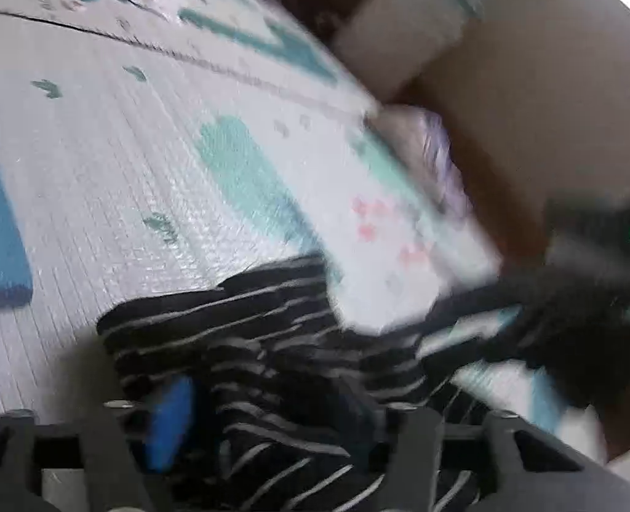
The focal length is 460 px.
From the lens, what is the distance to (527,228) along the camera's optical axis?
149.2cm

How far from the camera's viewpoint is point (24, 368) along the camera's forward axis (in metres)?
0.157

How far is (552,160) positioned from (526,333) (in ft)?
4.792

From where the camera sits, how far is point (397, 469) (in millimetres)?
72

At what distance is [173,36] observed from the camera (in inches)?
19.75

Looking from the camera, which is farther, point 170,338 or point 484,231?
point 484,231

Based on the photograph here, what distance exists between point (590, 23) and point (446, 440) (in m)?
1.831

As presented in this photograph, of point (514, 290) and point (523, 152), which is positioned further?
point (523, 152)

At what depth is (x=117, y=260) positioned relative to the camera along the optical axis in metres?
0.232

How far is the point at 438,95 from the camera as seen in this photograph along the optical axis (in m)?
1.679

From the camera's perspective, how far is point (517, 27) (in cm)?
147.2

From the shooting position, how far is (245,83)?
54.8 centimetres

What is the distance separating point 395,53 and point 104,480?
1498 millimetres

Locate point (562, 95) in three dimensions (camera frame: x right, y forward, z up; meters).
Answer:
(0.906, 1.407, 0.582)

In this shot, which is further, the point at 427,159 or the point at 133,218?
the point at 427,159

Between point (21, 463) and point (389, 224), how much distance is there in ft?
1.762

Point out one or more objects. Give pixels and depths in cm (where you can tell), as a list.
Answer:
- black striped garment [261,326]
- play mat [113,203]: 25.6 cm

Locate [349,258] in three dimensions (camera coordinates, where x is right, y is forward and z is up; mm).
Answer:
(33, 429, -2)
